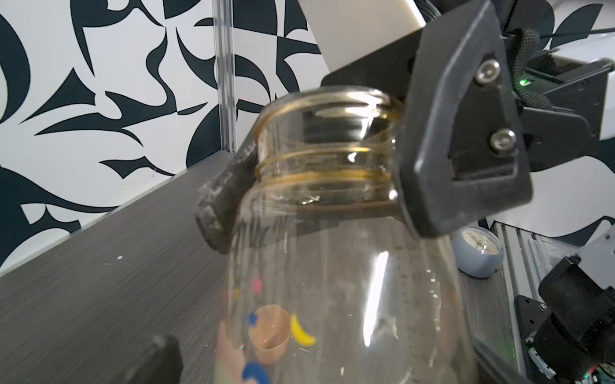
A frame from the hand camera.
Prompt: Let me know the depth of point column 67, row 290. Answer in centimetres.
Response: Approximately 43.4 cm.

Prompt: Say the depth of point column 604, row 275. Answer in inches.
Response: Roughly 12.2 in from the viewpoint.

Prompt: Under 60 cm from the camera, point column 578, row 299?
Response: Yes.

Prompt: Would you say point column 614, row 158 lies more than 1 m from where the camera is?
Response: No.

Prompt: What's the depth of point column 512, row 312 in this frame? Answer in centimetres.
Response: Depth: 47.7 cm.

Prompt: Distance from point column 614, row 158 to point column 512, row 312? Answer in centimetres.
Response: Around 34.0 cm, point to point.

